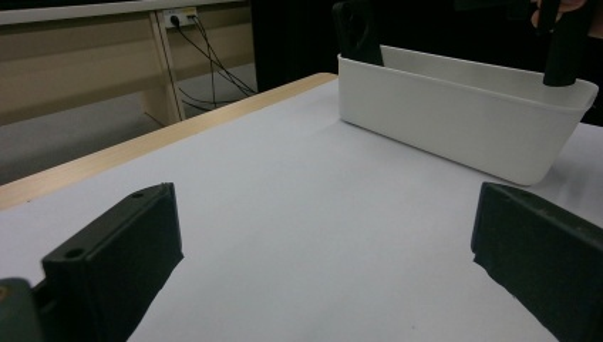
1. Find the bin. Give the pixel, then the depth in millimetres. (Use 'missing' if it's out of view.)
(x=455, y=107), 335 millimeters
